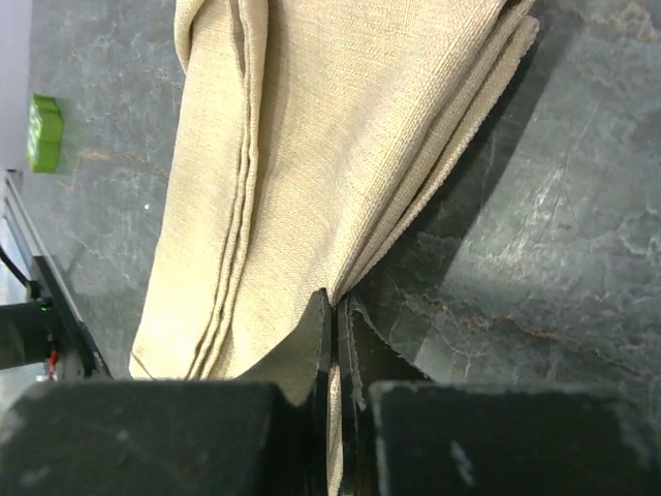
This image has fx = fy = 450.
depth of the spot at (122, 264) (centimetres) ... 34.6
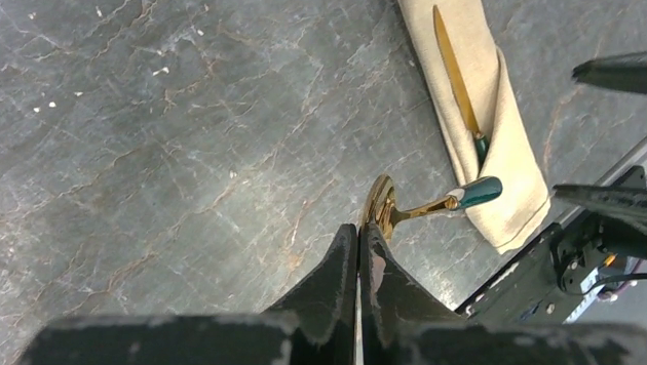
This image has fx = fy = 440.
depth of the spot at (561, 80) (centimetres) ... 44.8
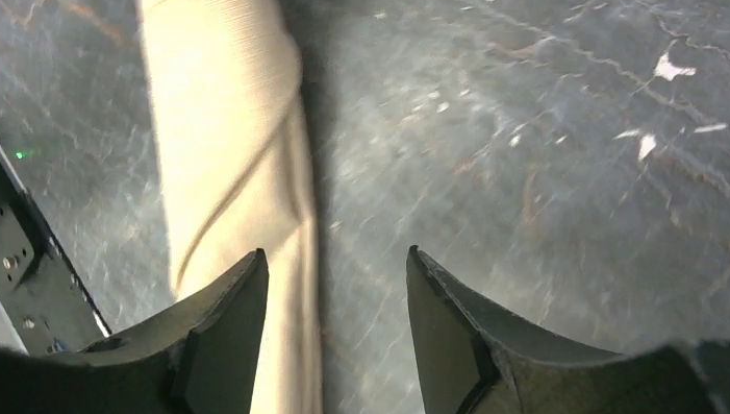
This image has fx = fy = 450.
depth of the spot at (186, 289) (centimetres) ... 22.5
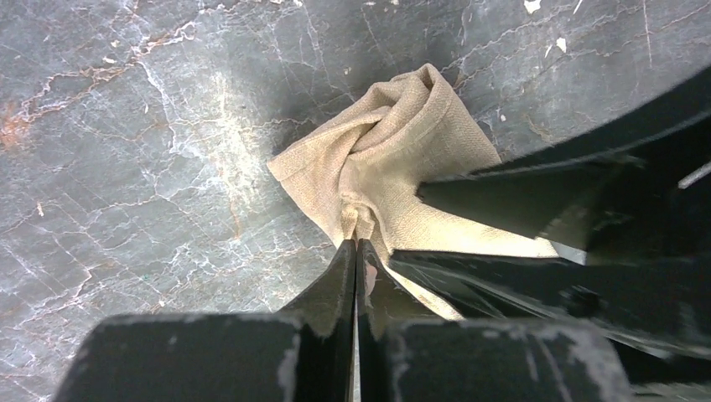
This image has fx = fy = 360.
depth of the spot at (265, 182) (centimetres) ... 17.8
